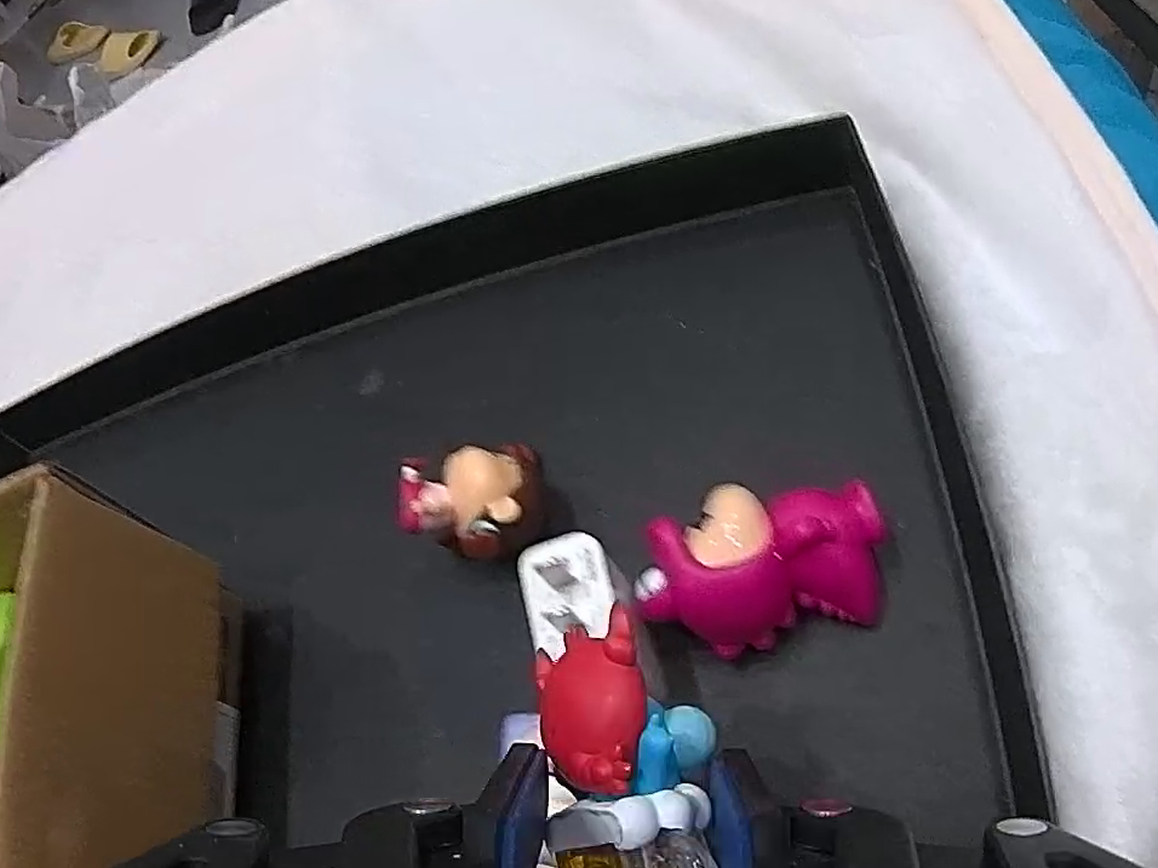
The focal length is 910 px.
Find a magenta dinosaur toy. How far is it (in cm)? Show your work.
Location: (735, 579)
Edge pixels: (643, 575), (878, 567)
Size in pixels = √((878 − 643)² + (575 − 567)²) = 235 px
True size ≈ 6.1 cm
Distance = focal length × true size / size in pixels = 910 × 6.1 / 235 = 23.6 cm
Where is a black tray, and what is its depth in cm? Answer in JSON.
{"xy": [701, 317], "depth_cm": 28.9}
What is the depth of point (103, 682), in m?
0.208
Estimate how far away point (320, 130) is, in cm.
41.6
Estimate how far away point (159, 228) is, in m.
0.429
